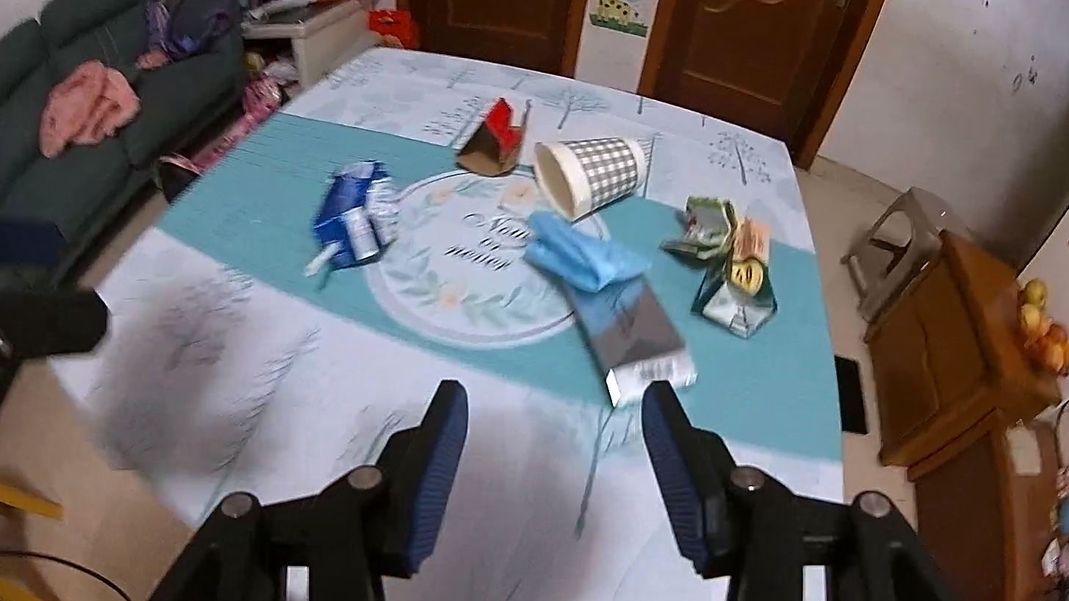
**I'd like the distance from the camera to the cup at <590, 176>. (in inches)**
14.6

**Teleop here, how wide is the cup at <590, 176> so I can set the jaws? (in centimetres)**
6.5

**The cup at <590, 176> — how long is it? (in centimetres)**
10.1

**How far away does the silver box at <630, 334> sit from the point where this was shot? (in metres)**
0.291

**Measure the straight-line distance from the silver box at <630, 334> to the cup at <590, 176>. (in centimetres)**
14.7

